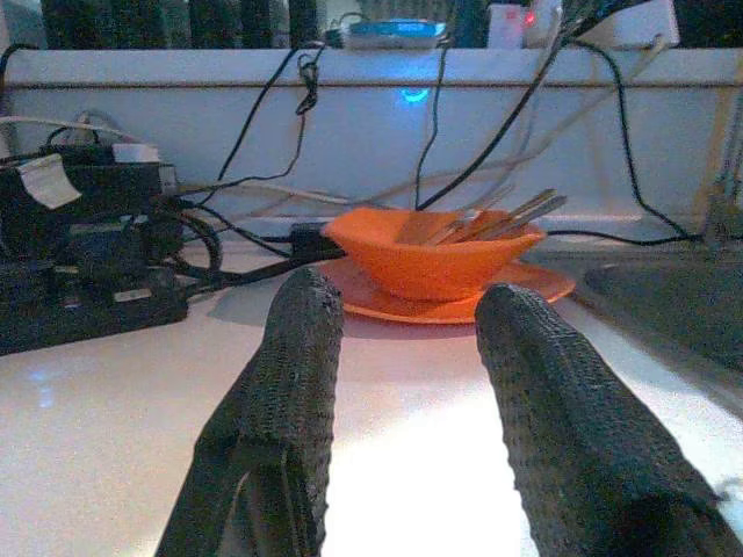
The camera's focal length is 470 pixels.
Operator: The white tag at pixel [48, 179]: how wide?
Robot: In reality, the white tag at pixel [48, 179] is 40 millimetres wide.
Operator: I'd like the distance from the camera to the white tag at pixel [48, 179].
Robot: In this image, the depth of the white tag at pixel [48, 179] is roughly 456 millimetres.
